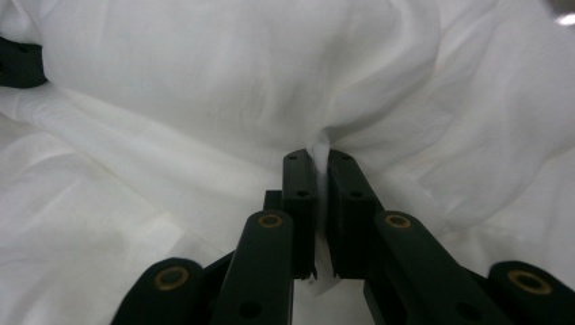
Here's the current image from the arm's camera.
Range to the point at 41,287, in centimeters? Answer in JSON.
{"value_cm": 11.7}

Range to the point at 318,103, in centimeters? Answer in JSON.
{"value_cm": 11.8}

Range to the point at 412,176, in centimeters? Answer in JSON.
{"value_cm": 10.7}

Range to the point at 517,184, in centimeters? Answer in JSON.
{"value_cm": 9.7}

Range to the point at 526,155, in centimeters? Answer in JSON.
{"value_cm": 9.8}

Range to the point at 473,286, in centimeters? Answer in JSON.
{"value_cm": 5.0}

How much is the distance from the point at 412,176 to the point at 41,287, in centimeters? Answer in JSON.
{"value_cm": 15.1}

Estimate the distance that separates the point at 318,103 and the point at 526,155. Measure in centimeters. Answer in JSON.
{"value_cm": 7.4}

